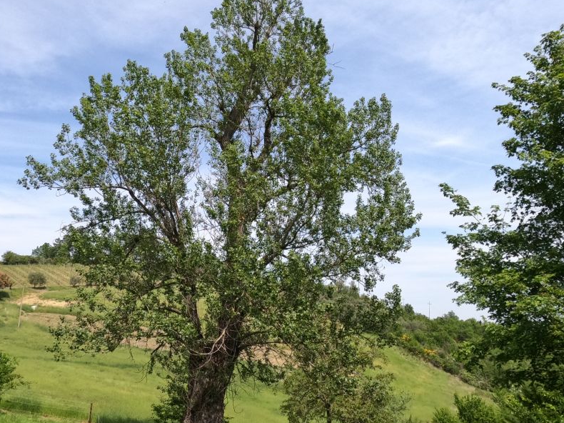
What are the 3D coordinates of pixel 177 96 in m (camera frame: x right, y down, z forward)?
(-4.13, -4.52, 17.94)

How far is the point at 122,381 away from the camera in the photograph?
43.6 m

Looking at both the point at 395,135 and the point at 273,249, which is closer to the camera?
the point at 273,249

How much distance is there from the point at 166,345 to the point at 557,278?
14240 millimetres

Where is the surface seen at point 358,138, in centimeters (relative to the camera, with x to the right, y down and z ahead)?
(299, -290, 1820)

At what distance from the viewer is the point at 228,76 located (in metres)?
18.2

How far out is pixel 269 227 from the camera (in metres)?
15.9

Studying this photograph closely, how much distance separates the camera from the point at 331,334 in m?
17.0

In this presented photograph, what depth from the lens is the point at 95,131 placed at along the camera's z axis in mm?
17071

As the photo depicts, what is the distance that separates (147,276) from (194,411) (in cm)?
527

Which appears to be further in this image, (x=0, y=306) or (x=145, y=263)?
(x=0, y=306)

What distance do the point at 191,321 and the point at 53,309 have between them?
65450 mm

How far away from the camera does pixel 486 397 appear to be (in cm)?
7290

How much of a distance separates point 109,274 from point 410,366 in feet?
228

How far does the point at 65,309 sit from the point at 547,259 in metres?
74.1

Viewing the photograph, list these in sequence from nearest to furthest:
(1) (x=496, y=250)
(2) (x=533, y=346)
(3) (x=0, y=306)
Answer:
(2) (x=533, y=346)
(1) (x=496, y=250)
(3) (x=0, y=306)

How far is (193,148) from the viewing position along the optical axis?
1783 centimetres

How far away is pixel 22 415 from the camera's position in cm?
2740

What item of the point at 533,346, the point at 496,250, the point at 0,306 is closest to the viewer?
the point at 533,346

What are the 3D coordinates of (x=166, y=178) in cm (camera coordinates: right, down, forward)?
(-419, -118, 1657)

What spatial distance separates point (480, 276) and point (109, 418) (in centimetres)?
2454

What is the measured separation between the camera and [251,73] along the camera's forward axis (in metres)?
18.4
